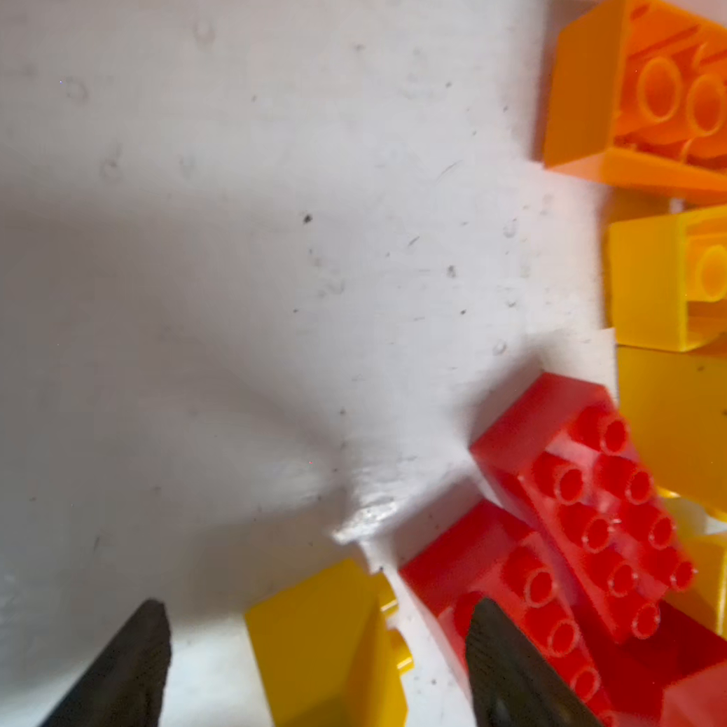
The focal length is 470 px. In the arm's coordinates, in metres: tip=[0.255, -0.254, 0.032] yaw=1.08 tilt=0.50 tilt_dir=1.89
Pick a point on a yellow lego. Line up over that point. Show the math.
Yellow lego: pixel (322, 676)
Spot straight below the gripper: (286, 567)
Error right in the image ≈ -0.001 m
Error up in the image ≈ -0.007 m
Image right, in the arm's axes = (cos(yaw), sin(yaw)) = (cos(1.08), sin(1.08)) = (0.471, 0.882)
Image up, in the arm's axes = (-sin(yaw), cos(yaw)) = (-0.882, 0.471)
Move = error right × image right + error up × image up = -0.001 × (0.471, 0.882) + (-0.007) × (-0.882, 0.471) = (0.006, -0.004) m
New position = tip + move = (0.255, -0.254) + (0.006, -0.004) = (0.261, -0.258) m
Length of the move = √(0.006² + (-0.004)²) = 0.007 m
Already lined up (within 0.02 m)? 0.007 < 0.02, so yes
